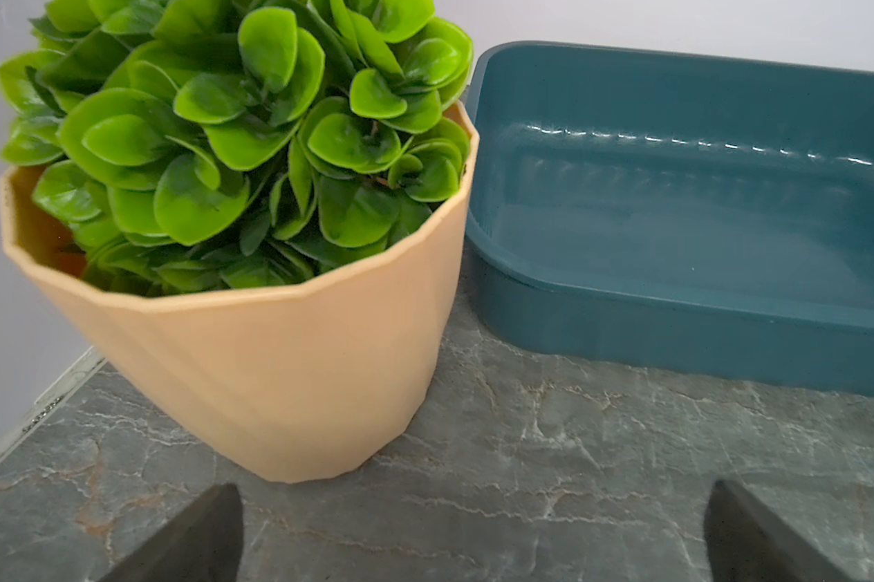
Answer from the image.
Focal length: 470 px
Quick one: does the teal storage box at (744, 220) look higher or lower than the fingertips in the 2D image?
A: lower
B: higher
B
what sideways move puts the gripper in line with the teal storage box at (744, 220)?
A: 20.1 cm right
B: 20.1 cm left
A
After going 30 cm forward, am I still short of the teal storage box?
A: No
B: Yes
A
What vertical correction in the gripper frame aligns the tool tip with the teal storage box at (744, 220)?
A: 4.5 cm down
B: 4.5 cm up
A
